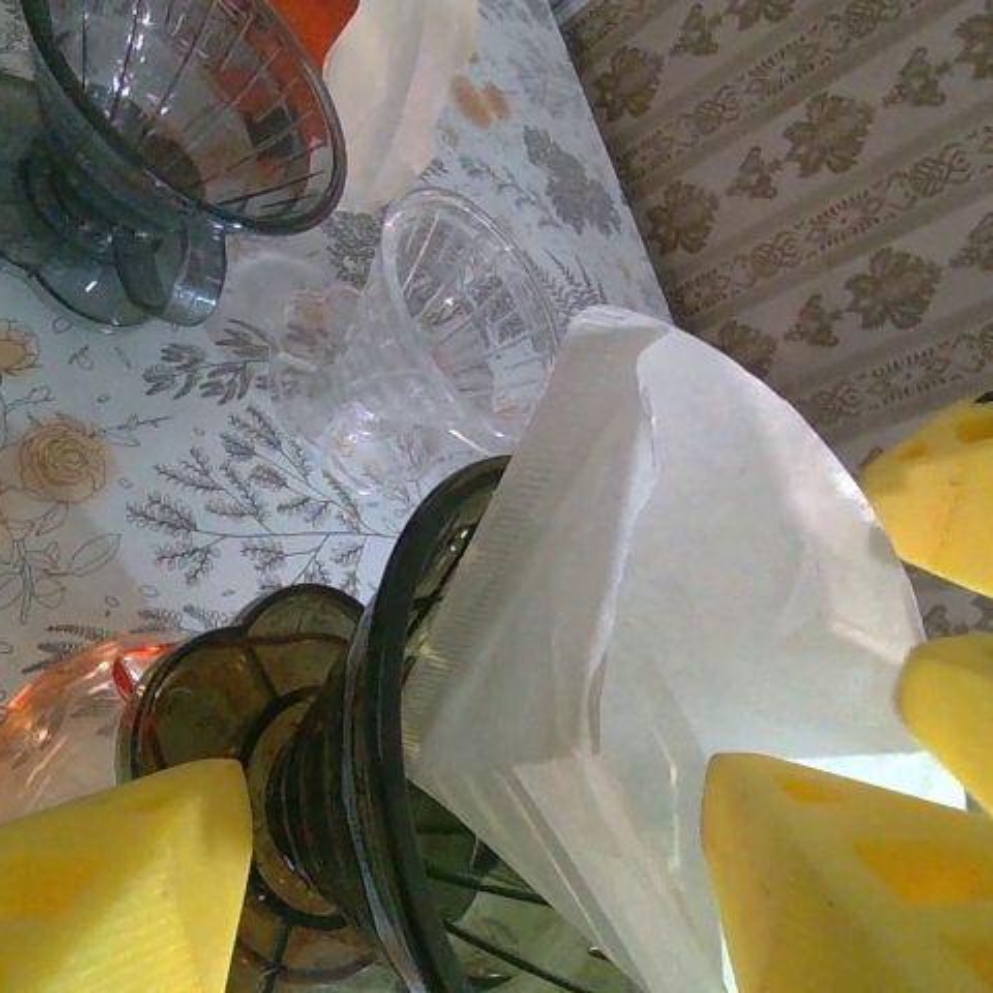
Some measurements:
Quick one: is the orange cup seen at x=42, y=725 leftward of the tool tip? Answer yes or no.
yes
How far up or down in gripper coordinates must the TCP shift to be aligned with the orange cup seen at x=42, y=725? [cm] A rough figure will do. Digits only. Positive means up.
-8
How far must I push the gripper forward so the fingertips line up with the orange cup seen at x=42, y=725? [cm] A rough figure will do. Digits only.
10
